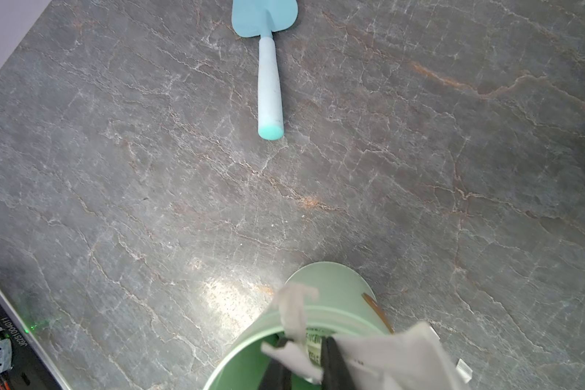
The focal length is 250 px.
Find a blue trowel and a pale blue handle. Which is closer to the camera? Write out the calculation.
Blue trowel: pixel (259, 17), depth ~ 26.4 cm
Pale blue handle: pixel (271, 129), depth ~ 23.8 cm
Comparison: 23.8 < 26.4
Answer: pale blue handle
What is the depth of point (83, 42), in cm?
30.5
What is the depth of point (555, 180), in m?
0.228
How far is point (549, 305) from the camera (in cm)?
22.5
